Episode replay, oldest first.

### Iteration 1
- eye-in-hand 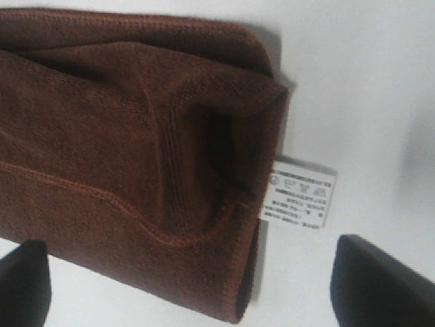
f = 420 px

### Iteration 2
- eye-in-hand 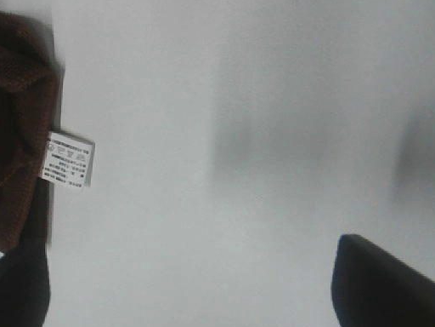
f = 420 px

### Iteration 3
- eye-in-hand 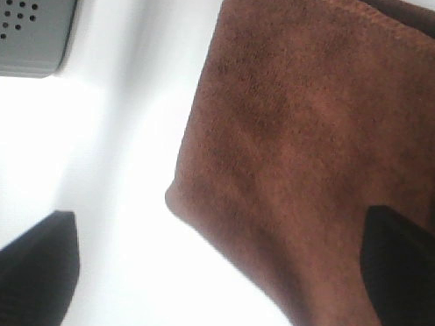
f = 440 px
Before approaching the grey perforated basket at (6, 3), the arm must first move 0.15 m to the left and 0.04 m up.
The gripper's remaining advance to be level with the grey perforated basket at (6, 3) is 0.24 m.
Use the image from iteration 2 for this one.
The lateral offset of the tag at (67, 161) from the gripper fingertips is 0.06 m to the left.
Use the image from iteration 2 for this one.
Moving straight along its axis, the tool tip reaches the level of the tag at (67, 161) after 0.11 m.
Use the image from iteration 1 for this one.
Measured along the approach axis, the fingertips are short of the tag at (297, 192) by 0.06 m.
